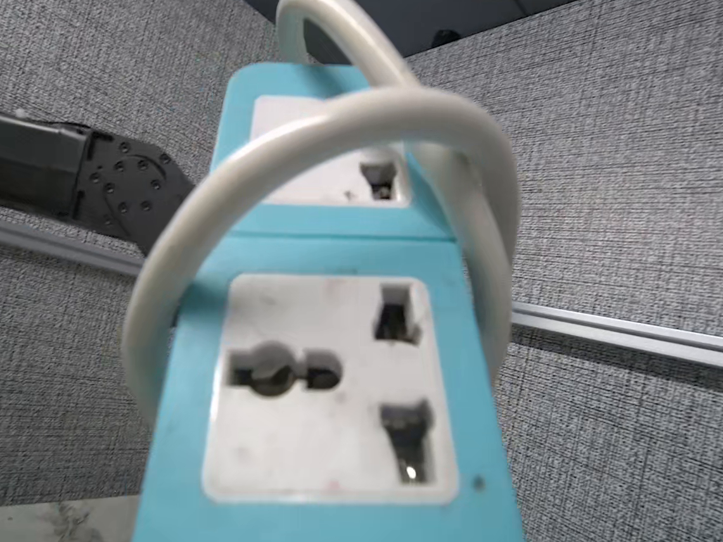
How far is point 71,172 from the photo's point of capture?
0.228 m

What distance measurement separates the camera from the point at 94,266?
0.731 m

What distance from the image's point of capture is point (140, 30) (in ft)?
2.546

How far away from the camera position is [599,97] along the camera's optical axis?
65.7 centimetres

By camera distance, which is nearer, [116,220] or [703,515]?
[116,220]

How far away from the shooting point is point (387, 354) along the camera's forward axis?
0.219 ft

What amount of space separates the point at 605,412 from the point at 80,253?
83.8 cm

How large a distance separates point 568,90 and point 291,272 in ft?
2.445

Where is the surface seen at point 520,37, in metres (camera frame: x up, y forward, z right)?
(0.372, 0.773, 0.268)

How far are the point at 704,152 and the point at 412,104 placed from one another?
638 millimetres

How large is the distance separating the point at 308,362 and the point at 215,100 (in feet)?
3.081

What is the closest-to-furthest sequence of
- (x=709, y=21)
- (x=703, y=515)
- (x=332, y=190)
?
(x=332, y=190) < (x=703, y=515) < (x=709, y=21)

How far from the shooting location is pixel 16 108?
2.153ft

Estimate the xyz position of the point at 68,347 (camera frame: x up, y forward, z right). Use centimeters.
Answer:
(-13.0, 72.4, -53.6)

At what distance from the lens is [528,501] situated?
23.00 inches

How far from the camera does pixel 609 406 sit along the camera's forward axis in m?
0.552

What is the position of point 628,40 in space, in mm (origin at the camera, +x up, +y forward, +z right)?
(301, 648, 372)

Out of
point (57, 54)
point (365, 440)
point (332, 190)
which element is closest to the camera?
point (365, 440)

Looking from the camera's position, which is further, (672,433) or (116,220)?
(672,433)

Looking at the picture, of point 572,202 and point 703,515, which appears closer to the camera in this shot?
point 703,515

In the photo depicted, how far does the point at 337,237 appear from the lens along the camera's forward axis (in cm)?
7.9

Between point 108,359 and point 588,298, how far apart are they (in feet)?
2.686

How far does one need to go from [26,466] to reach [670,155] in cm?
108.1
